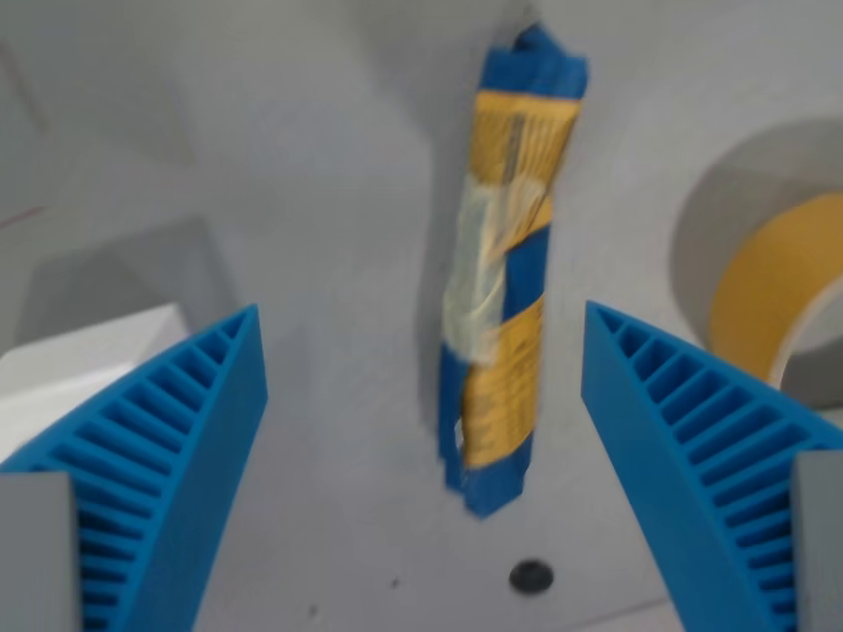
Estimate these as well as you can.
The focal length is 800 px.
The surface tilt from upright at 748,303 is 0°.
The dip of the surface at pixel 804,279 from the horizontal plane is 90°.
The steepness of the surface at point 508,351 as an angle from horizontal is 43°.
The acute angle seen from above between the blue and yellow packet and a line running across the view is 88°.
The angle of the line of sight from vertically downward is 22°.
